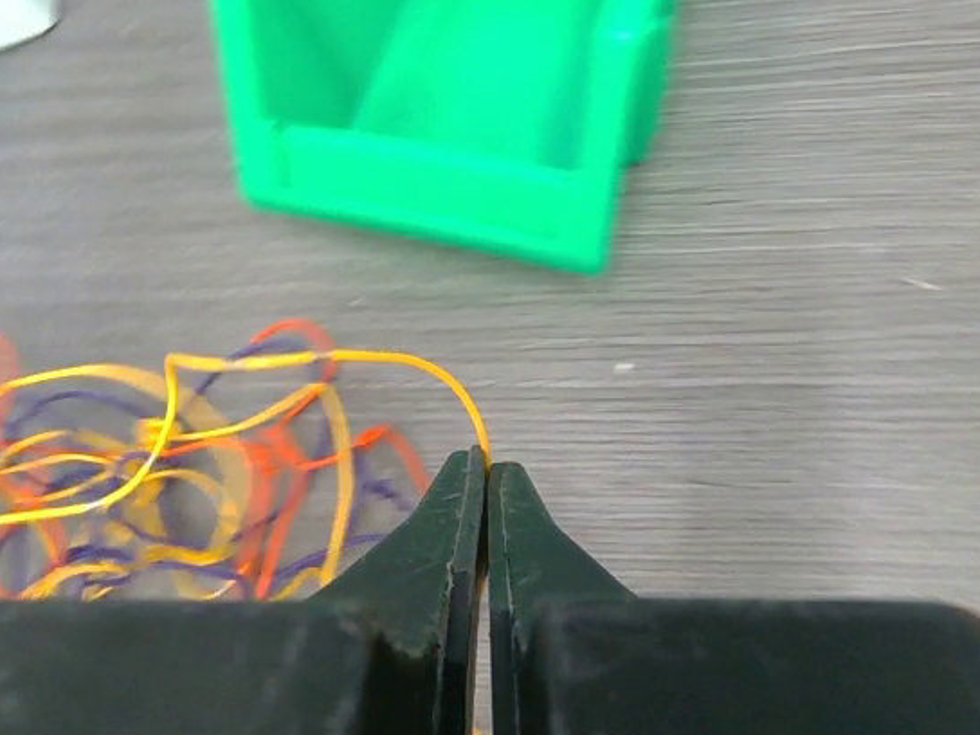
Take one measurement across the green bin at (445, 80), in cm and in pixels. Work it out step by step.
True size ≈ 13.1 cm
Opposite edges: (229, 113), (658, 113)
Size in the image = 658 − 229 = 429 px
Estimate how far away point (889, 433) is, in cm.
22.9
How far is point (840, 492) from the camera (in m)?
0.226
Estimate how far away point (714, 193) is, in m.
0.260
